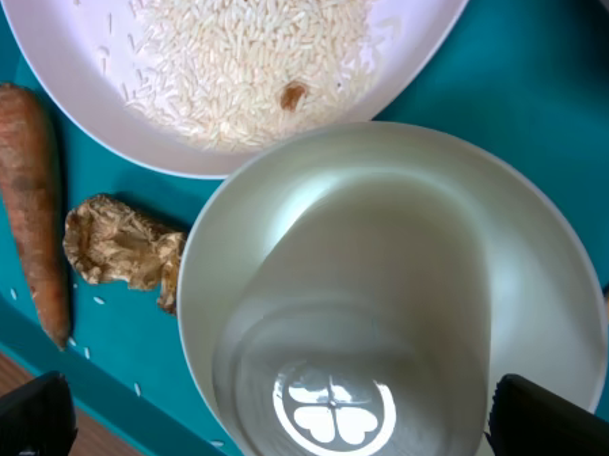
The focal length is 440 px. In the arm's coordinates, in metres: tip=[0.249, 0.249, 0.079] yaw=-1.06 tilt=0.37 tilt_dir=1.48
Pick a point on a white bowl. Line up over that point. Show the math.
White bowl: pixel (395, 292)
Where the gripper would land: (279, 397)
Gap right in the picture ≈ 0.023 m
Gap up in the picture ≈ 0.026 m
Picture right, in the arm's axes = (cos(yaw), sin(yaw)) = (cos(-1.06), sin(-1.06)) = (0.489, -0.872)
Picture up, in the arm's axes = (-sin(yaw), cos(yaw)) = (0.872, 0.489)
Move = gap right × picture right + gap up × picture up = 0.023 × (0.489, -0.872) + 0.026 × (0.872, 0.489) = (0.034, -0.007) m
New position = tip + move = (0.249, 0.249) + (0.034, -0.007) = (0.283, 0.242) m
Distance to move = √(0.034² + (-0.007)²) = 0.035 m
Lined up before the move (within 0.02 m)? 0.035 ≥ 0.02, so no
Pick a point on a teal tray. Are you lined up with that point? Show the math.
Teal tray: pixel (529, 87)
Where the gripper would land: (279, 397)
Gap right in the picture ≈ 0.057 m
Gap up in the picture ≈ 0.070 m
Picture right, in the arm's axes = (cos(yaw), sin(yaw)) = (cos(-1.06), sin(-1.06)) = (0.489, -0.872)
Picture up, in the arm's axes = (-sin(yaw), cos(yaw)) = (0.872, 0.489)
Move = gap right × picture right + gap up × picture up = 0.057 × (0.489, -0.872) + 0.070 × (0.872, 0.489) = (0.089, -0.015) m
New position = tip + move = (0.249, 0.249) + (0.089, -0.015) = (0.338, 0.234) m
Distance to move = √(0.089² + (-0.015)²) = 0.090 m
Lined up (within 0.02 m)? 0.090 ≥ 0.02, so no
